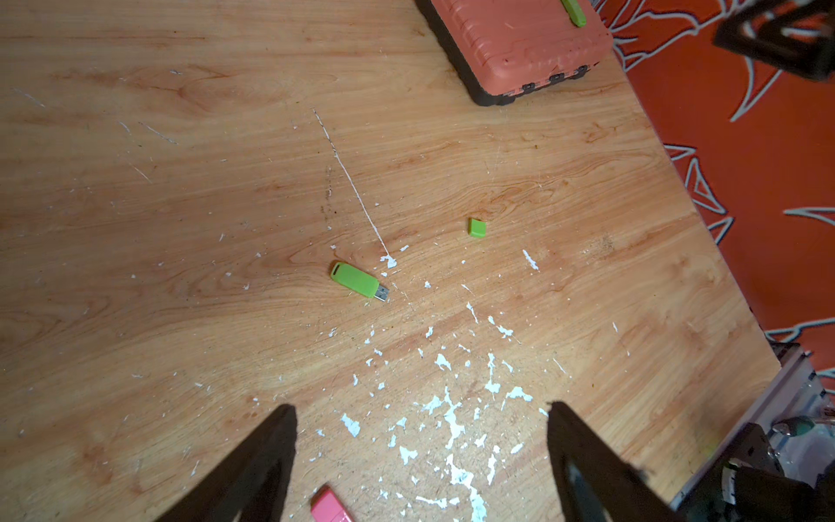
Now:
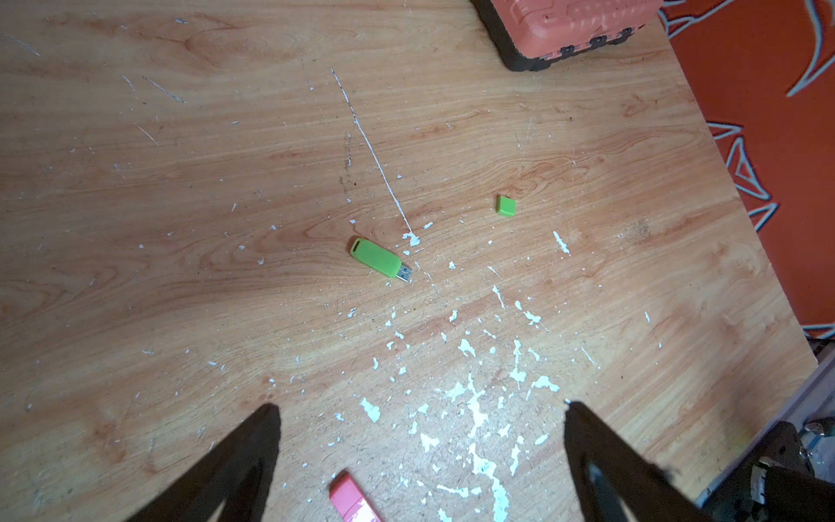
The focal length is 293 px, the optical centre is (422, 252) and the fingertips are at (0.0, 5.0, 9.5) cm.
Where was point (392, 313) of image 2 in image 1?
[370, 332]
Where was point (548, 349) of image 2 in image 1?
[521, 361]
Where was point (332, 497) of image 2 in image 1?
[314, 512]
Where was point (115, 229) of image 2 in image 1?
[109, 262]
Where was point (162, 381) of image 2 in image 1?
[150, 404]
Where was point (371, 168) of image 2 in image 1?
[350, 197]
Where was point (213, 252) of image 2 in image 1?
[201, 279]
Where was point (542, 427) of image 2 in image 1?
[518, 436]
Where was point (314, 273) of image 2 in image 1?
[297, 296]
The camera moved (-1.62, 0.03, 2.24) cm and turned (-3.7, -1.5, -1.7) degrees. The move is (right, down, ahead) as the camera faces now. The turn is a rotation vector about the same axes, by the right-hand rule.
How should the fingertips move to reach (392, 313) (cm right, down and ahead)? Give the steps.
Same point in image 1: (370, 332)
Lens distortion: small
Corrected for the turn = (370, 332) rotated by (3.7, 1.5, 1.7) degrees = (377, 310)
Parallax in x = 377 - 392 = -15 px
Pixels from centre = 377 - 422 = -45 px
Depth = (focal length * move right - pixels from centre * move ahead) / parallax = (293 * (-1.62) - (-45) * 2.24) / (-15) = (-474.66 - (-100.8)) / (-15) = -373.86 / (-15) = 24.9 cm
Right of the camera: about -2.6 cm
Down from the camera: about 4.9 cm
Offset = (right, down, depth) - fingertips = (-2.6, 4.9, 24.9) - (0.0, 5.0, 9.5) = (-2.6, -0.1, 15.4) cm
Between the fingers? no
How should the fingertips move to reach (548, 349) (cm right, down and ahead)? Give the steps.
Same point in image 1: (521, 361)
Lens distortion: small
Corrected for the turn = (521, 361) rotated by (3.7, 1.5, 1.7) degrees = (524, 344)
Parallax in x = 524 - 548 = -24 px
Pixels from centre = 524 - 422 = 102 px
Depth = (focal length * move right - pixels from centre * move ahead) / parallax = (293 * (-1.62) - 102 * 2.24) / (-24) = (-474.66 - 228.48) / (-24) = -703.14 / (-24) = 29.3 cm
Right of the camera: about 12.6 cm
Down from the camera: about 9.1 cm
Offset = (right, down, depth) - fingertips = (12.6, 9.1, 29.3) - (0.0, 5.0, 9.5) = (12.6, 4.1, 19.8) cm
Between the fingers? no
